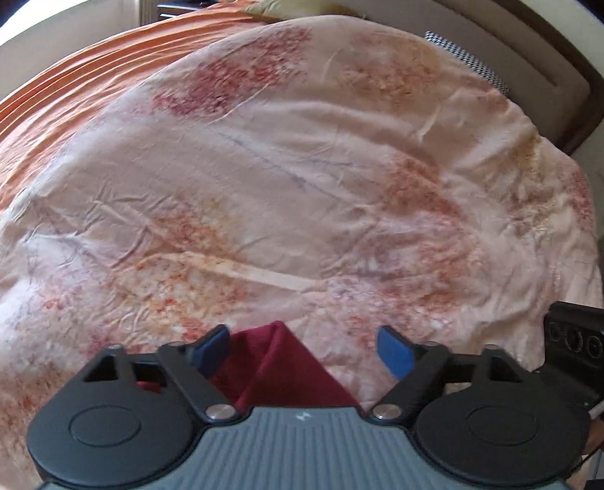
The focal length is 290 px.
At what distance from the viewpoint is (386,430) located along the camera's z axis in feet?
0.169

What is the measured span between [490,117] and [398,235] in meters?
0.403

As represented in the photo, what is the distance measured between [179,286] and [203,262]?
2.8 centimetres

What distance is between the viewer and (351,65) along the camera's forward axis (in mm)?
360

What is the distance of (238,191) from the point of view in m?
0.259

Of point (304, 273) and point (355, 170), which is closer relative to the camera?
point (304, 273)

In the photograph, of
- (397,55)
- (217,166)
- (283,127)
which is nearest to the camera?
(217,166)

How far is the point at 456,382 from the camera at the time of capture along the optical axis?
3.21 inches

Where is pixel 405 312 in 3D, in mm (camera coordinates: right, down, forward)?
(89, 57, 230)

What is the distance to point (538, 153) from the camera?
43.8 cm

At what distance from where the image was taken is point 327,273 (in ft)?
0.785

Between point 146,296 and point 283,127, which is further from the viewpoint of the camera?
point 283,127

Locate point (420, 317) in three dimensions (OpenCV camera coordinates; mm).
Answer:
(103, 63, 229)

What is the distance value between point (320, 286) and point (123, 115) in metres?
0.299

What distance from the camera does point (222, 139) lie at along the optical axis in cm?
28.0

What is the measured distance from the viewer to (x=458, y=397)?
0.058m

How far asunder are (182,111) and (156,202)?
128 mm

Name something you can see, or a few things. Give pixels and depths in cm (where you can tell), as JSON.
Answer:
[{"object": "orange striped sheet", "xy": [72, 80]}, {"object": "dark red garment", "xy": [278, 363], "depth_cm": 16.2}, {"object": "floral bedspread", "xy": [301, 186], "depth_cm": 27.3}, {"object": "padded headboard", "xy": [546, 73]}]
